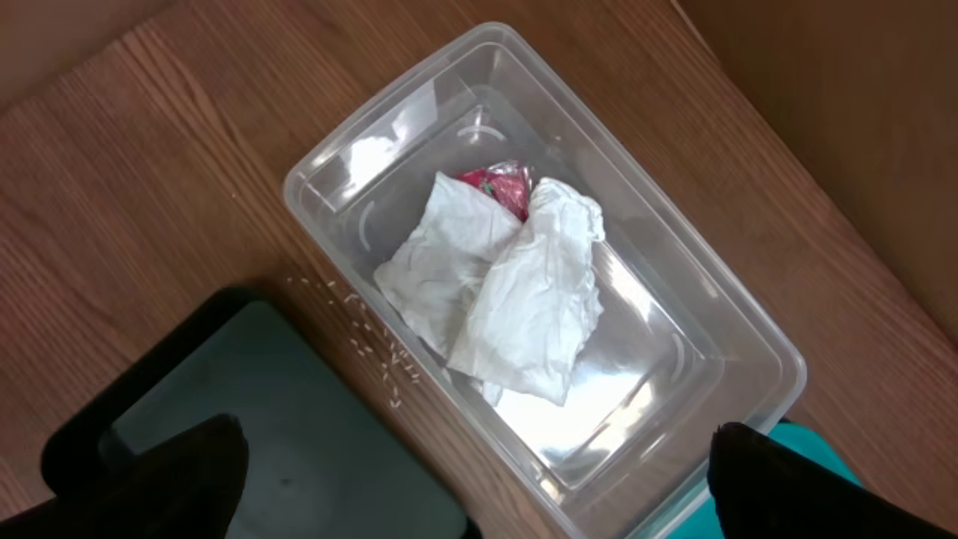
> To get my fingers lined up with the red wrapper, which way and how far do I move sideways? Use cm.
right: 1.7 cm
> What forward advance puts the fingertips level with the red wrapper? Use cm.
~30.9 cm
